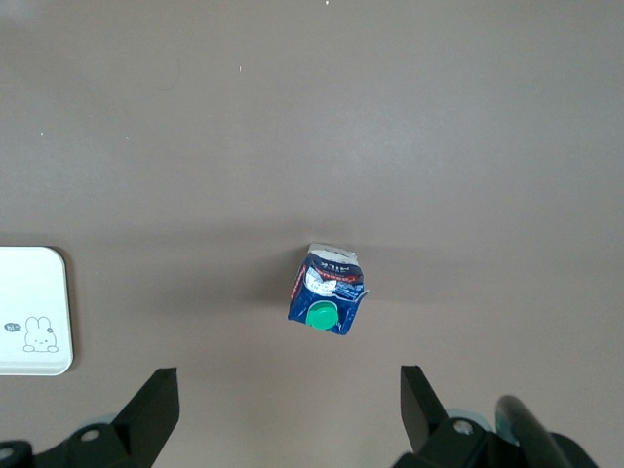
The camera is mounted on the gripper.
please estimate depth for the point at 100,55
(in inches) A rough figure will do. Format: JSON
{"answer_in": 22}

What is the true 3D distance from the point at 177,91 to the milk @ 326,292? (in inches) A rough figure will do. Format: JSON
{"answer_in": 15}

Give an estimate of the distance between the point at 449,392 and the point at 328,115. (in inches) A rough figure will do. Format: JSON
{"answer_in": 19}

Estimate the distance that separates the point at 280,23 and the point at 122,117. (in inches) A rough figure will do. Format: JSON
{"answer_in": 11}

